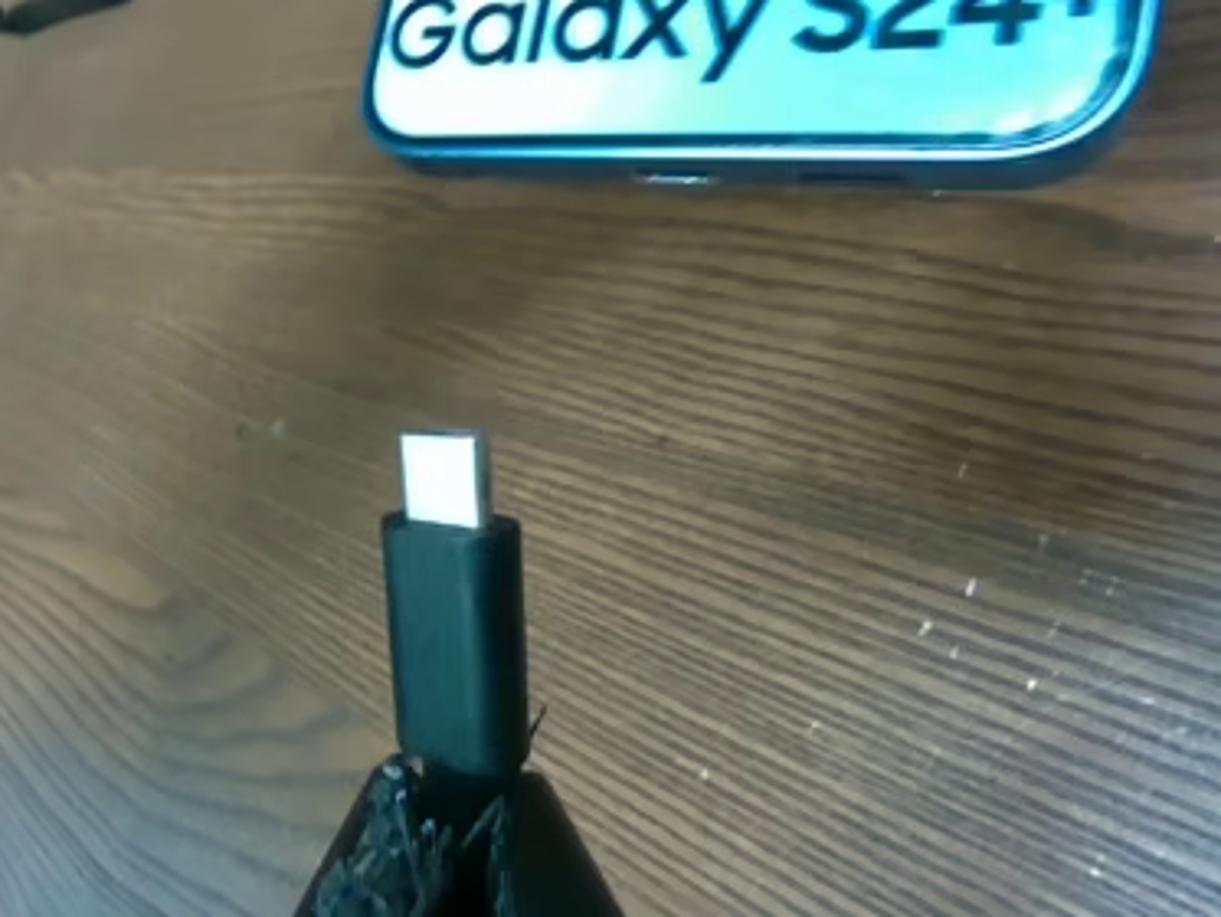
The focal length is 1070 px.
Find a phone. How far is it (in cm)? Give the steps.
Pixel: (682, 14)
Endpoints: (381, 19), (1157, 19)
Span in pixels = 1157 - 381 = 776 px
True span ≈ 7.2 cm
Distance = focal length * true span / span in pixels = 1070 * 7.2 / 776 = 9.9 cm
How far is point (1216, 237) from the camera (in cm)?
18.4
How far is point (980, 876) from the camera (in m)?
0.167
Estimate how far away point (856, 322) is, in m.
0.223
